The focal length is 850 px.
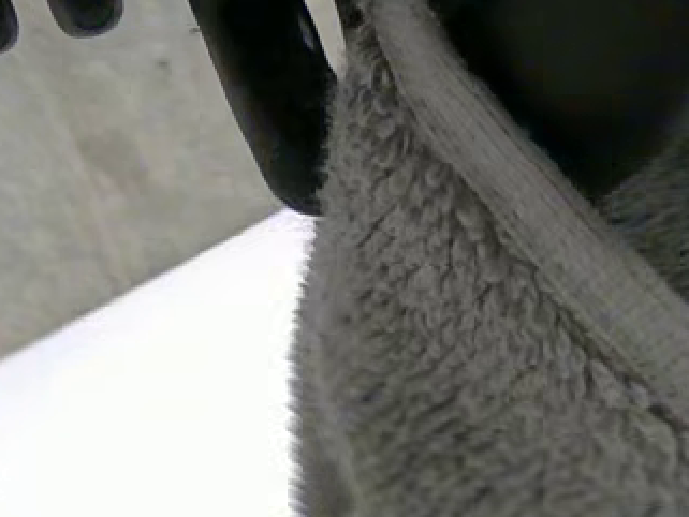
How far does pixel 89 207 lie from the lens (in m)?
0.648

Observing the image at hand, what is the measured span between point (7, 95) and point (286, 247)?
231mm

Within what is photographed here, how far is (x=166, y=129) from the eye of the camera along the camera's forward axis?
2.219 ft

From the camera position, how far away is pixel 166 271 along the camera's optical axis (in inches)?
27.22

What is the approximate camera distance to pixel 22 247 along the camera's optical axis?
62.3cm

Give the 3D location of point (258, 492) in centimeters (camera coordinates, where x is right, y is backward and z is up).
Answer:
(-3.9, -37.9, -10.6)

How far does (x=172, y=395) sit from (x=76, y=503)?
0.092 meters

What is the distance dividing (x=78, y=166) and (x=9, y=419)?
20.6 centimetres

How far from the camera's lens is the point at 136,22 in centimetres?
65.0

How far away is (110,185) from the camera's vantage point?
655 mm

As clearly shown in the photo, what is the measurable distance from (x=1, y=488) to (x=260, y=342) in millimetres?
167

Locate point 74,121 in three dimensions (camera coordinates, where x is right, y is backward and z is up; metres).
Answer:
(-0.203, -0.632, 0.103)

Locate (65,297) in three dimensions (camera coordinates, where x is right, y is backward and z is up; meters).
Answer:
(-0.215, -0.647, -0.030)

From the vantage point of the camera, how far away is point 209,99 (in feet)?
2.277

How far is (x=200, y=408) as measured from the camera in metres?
0.465

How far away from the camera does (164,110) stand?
2.208ft
